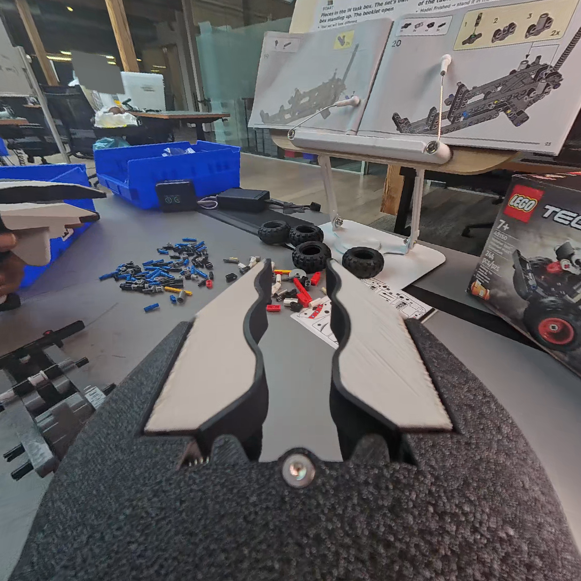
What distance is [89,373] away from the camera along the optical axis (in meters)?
0.257

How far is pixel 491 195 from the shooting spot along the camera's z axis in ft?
10.268

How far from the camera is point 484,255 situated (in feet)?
1.016

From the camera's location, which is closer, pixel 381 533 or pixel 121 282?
pixel 381 533

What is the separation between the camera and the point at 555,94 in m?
0.225

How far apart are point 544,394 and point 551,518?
0.811ft

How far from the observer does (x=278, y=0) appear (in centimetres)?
404.2

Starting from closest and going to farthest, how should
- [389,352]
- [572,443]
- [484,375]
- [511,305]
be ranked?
[389,352] → [572,443] → [484,375] → [511,305]

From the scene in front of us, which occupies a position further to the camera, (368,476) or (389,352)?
(389,352)

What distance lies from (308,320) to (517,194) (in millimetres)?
243

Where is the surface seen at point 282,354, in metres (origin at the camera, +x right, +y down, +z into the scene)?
(-0.006, 0.062, 0.271)

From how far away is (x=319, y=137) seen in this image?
0.352 meters

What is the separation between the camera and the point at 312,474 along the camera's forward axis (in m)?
0.052

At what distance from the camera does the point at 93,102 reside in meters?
2.873

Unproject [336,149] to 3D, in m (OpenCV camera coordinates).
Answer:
(0.061, -0.182, 0.361)

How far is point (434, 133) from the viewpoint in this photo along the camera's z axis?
282 millimetres

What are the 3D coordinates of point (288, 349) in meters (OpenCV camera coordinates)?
(-0.001, 0.058, 0.276)

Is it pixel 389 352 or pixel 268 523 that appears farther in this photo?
pixel 389 352

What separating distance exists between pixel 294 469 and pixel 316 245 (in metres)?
0.368

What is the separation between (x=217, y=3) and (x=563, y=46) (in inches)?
252.63

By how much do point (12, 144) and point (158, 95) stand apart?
1.763 m

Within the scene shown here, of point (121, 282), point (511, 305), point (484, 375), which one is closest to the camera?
point (484, 375)

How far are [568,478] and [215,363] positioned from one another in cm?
24.4
